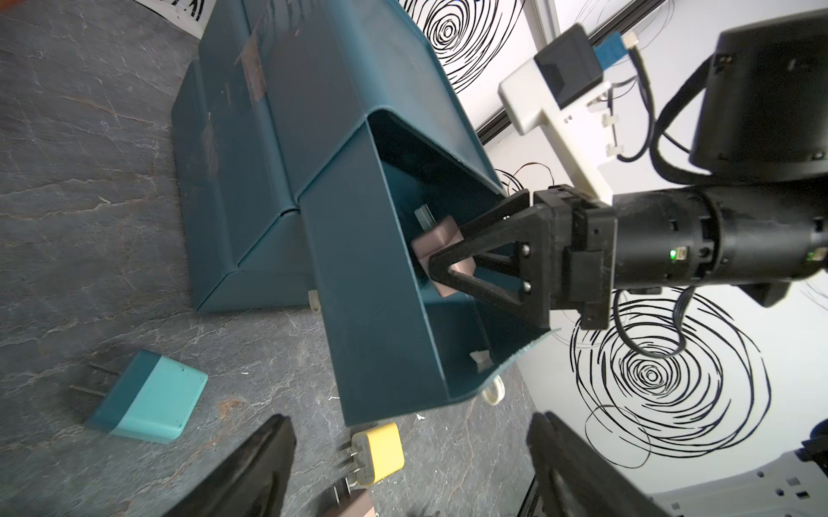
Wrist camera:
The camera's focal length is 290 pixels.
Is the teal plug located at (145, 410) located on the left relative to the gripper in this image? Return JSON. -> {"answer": true}
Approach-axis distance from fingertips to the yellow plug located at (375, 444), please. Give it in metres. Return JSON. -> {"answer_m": 0.11}
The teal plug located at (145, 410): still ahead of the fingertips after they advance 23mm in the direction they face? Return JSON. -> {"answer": true}
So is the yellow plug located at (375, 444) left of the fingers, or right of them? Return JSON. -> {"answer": "left"}
